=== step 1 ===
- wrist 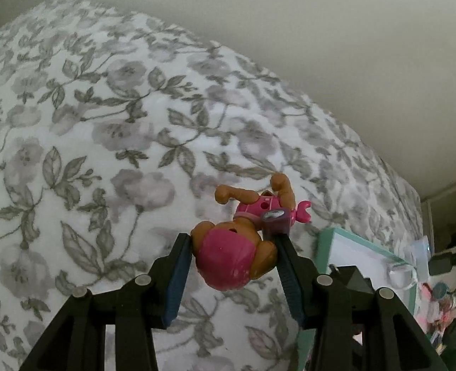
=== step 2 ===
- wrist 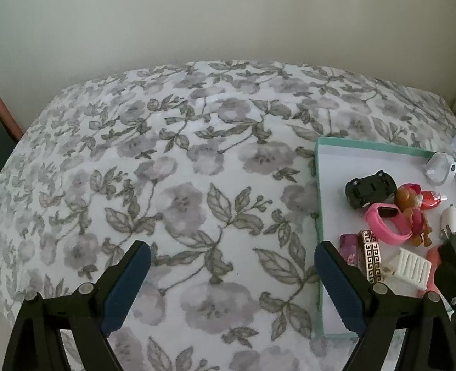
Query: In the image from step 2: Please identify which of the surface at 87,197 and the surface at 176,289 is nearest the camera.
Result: surface at 176,289
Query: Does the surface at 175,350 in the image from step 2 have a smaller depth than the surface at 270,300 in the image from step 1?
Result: Yes.
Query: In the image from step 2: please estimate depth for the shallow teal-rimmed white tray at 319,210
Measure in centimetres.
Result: 21.8
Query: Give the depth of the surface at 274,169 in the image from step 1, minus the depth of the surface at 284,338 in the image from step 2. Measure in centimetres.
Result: 11.2
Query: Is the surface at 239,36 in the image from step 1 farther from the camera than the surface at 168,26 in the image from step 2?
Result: No.
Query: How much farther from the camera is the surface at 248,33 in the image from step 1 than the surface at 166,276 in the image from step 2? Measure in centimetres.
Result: 13.9
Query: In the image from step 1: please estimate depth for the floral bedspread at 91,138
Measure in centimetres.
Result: 20.4
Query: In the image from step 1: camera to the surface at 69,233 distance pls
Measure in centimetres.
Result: 16.5
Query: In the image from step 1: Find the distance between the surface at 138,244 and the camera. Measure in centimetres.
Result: 18.8
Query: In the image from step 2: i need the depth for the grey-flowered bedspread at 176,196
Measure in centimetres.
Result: 27.3
